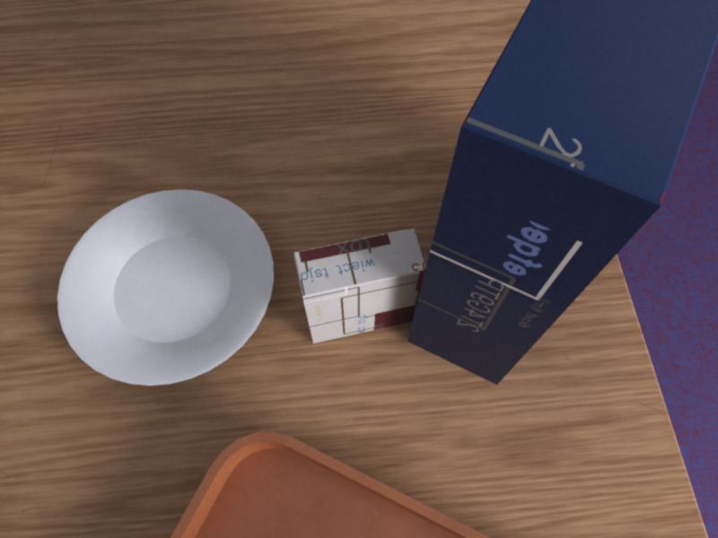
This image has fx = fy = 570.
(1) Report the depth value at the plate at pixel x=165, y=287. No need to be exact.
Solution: 39 cm
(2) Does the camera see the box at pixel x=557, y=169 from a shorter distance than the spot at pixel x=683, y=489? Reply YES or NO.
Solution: YES
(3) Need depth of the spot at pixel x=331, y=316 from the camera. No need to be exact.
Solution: 34 cm
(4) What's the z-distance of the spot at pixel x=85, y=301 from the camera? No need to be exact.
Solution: 38 cm
